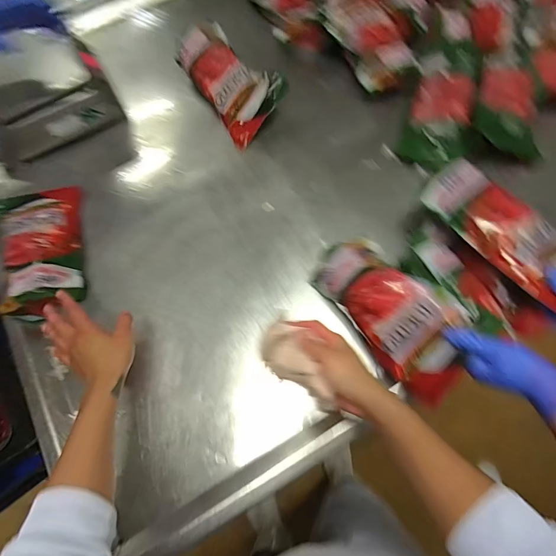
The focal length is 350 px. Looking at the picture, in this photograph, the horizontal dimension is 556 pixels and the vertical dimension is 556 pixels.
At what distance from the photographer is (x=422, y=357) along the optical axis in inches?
19.84

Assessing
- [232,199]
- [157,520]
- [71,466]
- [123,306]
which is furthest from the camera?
[232,199]

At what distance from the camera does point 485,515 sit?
0.311 metres

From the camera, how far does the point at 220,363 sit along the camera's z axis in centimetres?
59.0

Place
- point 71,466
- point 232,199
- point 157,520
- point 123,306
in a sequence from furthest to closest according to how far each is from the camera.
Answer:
point 232,199 > point 123,306 > point 157,520 > point 71,466

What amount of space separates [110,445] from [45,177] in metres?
0.607

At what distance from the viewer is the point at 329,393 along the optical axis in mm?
437

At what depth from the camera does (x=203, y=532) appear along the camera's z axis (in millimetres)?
488

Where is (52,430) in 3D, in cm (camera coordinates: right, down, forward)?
(-34.6, 23.5, 54.4)

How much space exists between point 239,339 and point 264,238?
189 mm

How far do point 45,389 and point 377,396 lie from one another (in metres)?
0.514

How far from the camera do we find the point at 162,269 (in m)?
0.651

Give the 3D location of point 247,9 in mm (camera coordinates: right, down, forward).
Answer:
(-76, -665, 879)

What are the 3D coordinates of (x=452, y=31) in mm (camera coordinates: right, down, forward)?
(360, -510, 731)

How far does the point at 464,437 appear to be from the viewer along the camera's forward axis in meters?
1.241

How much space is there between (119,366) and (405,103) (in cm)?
71.8

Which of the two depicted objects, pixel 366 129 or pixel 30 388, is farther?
pixel 366 129

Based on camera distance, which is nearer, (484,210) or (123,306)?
(484,210)

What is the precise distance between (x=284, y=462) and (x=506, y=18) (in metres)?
0.969

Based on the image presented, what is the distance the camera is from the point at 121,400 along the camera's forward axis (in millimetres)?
561

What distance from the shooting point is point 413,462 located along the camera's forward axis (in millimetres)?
373

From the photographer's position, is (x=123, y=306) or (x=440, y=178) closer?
(x=440, y=178)

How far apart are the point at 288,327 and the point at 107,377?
0.242 metres
